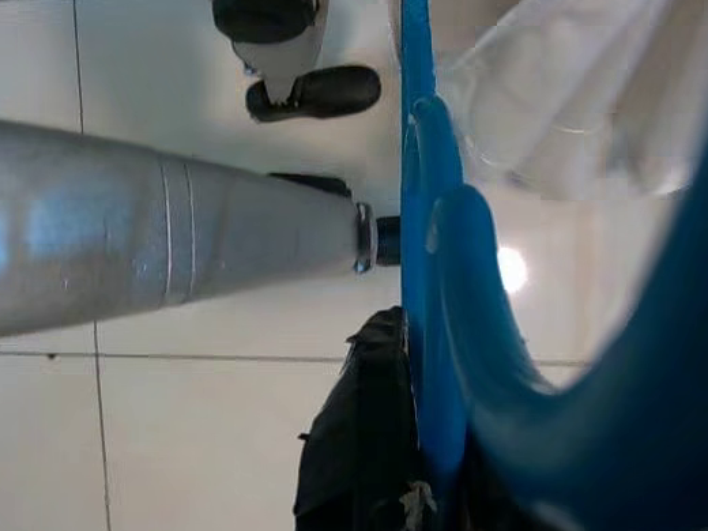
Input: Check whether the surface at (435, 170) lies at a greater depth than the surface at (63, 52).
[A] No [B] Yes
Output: A
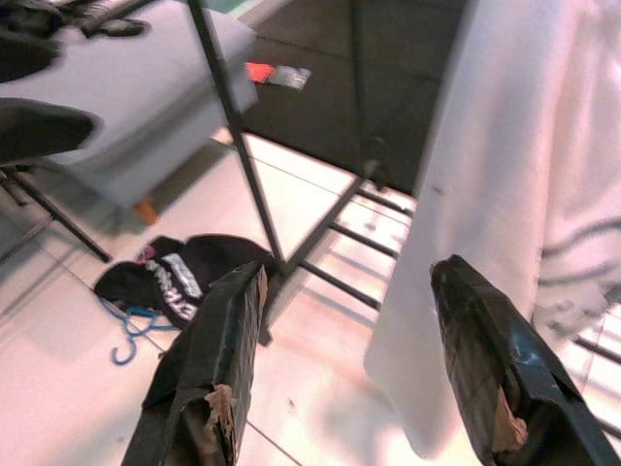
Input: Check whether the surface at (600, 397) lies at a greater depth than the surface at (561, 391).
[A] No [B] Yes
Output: B
